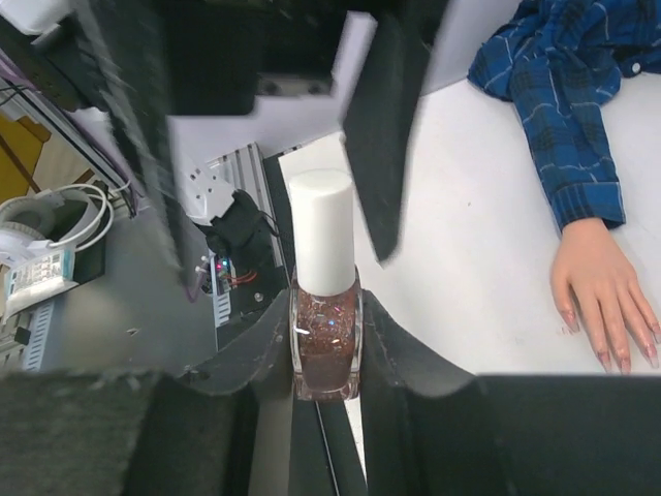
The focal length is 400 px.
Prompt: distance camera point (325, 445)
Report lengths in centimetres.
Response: Roughly 48.2 cm.

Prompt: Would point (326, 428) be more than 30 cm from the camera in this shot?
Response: Yes.

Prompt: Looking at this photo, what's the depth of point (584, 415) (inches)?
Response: Roughly 1.3 in.

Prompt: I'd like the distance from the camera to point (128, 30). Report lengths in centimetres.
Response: Roughly 11.3 cm.

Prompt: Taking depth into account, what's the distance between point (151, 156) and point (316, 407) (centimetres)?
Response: Roughly 44.6 cm.

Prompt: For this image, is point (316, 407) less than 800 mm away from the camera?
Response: Yes.

